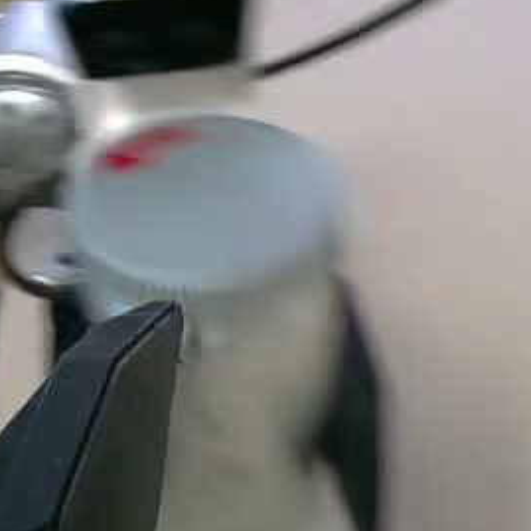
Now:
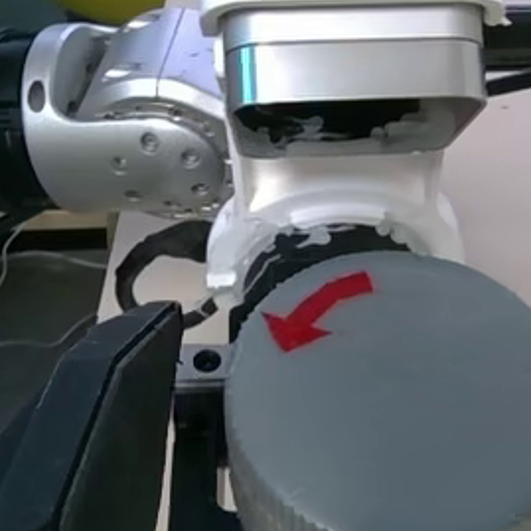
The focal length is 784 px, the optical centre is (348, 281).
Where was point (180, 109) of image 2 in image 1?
[32, 79]
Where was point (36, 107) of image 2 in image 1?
out of view
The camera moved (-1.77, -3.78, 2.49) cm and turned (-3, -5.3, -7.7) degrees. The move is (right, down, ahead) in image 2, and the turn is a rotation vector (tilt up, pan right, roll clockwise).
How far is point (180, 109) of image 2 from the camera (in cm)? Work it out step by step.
In image 1: (32, 79)
Lens distortion: small
Without the rotation = (32, 79) rotated by (3, 5.3, 7.7) degrees = (141, 6)
Parallax in y = 6 − 109 = -103 px
Pixels from centre = 6 − 281 = -275 px
Depth = (focal length × move down − pixels from centre × move ahead) ÷ parallax = (784 × (-3.78) − (-275) × 2.49) ÷ (-103) = (-2963.52 − (-684.75)) ÷ (-103) = -2278.77 ÷ (-103) = 22.1 cm
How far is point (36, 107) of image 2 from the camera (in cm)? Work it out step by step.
In image 1: out of view, so can't triangulate
Estimated depth ≈ 22.3 cm
